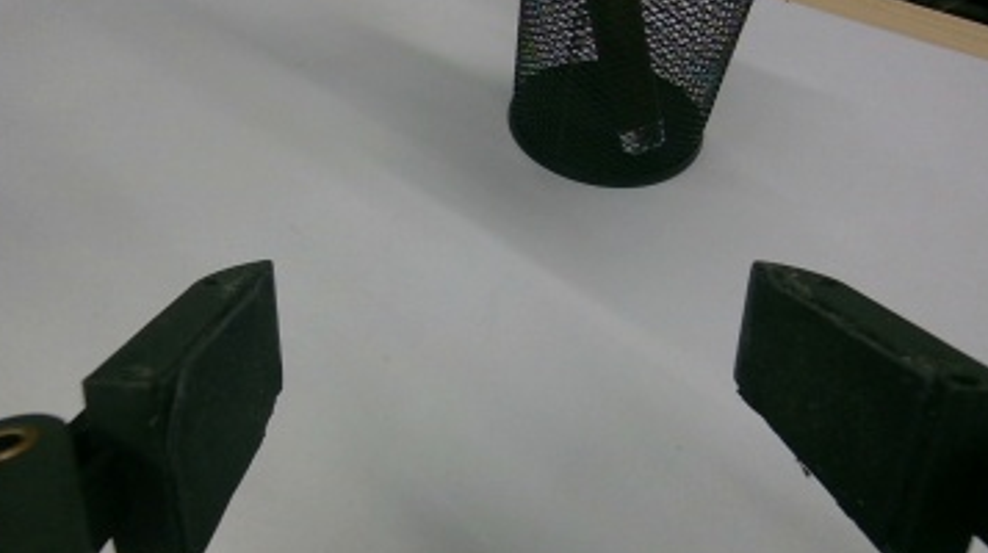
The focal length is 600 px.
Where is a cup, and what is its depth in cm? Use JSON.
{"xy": [632, 51], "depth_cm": 19.7}
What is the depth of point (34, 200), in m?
0.232
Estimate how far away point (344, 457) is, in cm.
16.7
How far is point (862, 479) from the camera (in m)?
0.073
